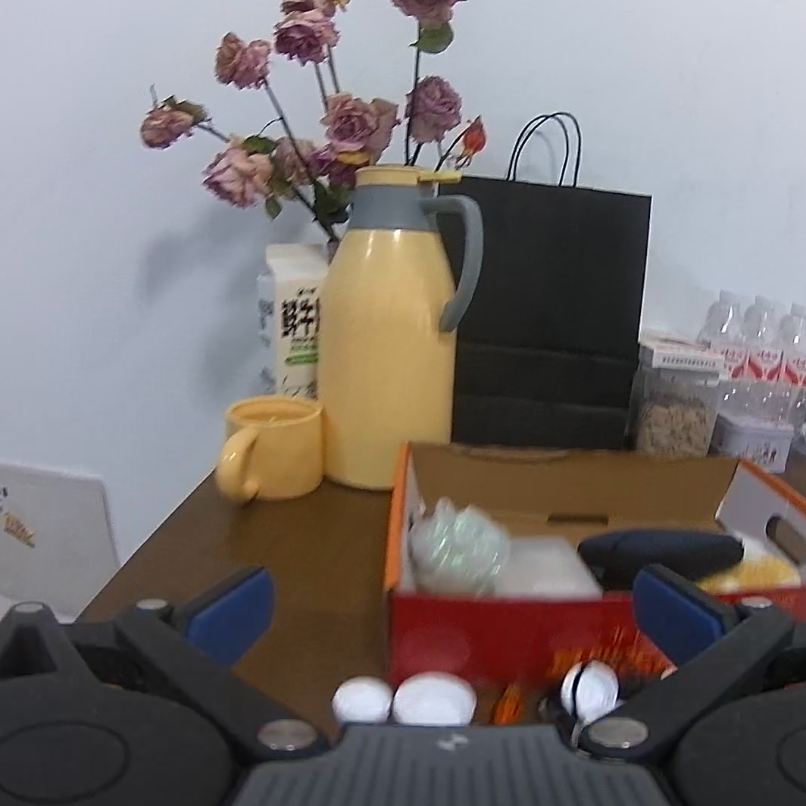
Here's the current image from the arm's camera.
Prompt: If I drag the yellow mug straight toward the yellow thermos jug, which way does it move in the image, left or right?
Response: right

Prompt: A box must be placed so both the yellow mug and the yellow thermos jug are to its left in the image. Which one should it sit just beside, the yellow mug or the yellow thermos jug?
Response: the yellow thermos jug

Prompt: If you kept only the pixel columns with index above width / 2, would the part of the cardboard box at (x=558, y=494) still be visible?
Response: yes

